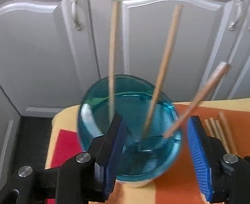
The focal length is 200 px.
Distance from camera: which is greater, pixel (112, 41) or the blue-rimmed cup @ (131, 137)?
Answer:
Looks like the blue-rimmed cup @ (131, 137).
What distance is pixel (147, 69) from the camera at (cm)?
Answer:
63.6 centimeters or so.
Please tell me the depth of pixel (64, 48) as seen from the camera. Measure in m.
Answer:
About 0.567 meters.
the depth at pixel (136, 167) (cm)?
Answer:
Roughly 22.3 centimeters from the viewpoint.
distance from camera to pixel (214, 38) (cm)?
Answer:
That's 52.9 centimeters.
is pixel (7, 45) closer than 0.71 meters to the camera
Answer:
Yes
